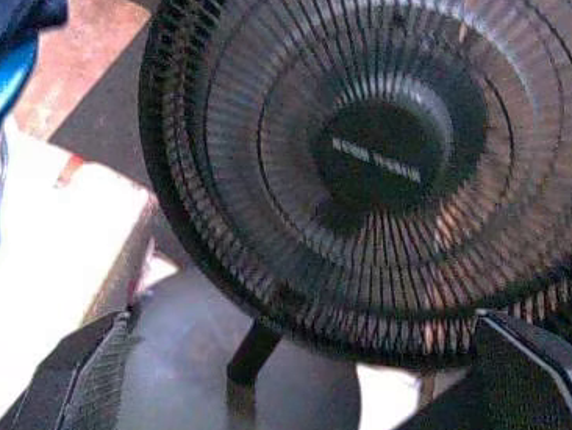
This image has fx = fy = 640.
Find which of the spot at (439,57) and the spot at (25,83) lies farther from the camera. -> The spot at (439,57).
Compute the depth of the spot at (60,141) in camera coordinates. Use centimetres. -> 95.9 centimeters.
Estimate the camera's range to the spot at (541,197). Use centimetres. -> 41.6 centimeters.
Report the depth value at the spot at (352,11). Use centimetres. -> 38.8 centimeters.
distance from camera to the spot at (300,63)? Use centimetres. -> 41.1 centimeters.
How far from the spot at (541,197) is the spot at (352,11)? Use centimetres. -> 16.7 centimeters.
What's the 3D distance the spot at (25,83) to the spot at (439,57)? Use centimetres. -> 23.4 centimeters.
